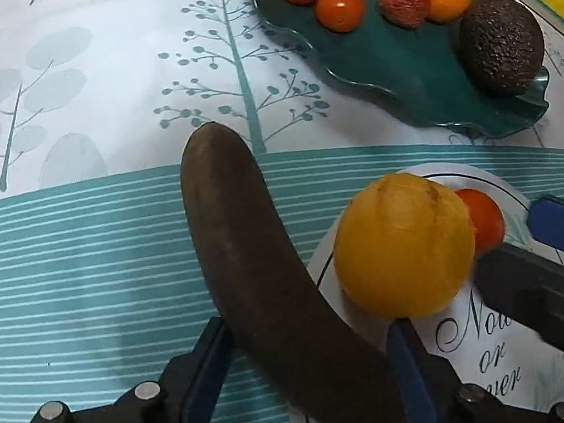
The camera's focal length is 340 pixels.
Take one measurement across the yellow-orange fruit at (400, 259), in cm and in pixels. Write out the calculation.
Real size ≈ 4.8 cm
Endpoints: (383, 317), (425, 179)
Apparent size = √((425 - 383)² + (317 - 179)²) = 144 px
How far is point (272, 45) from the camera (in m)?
0.17
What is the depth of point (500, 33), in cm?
15.3
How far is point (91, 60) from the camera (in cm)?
13.8
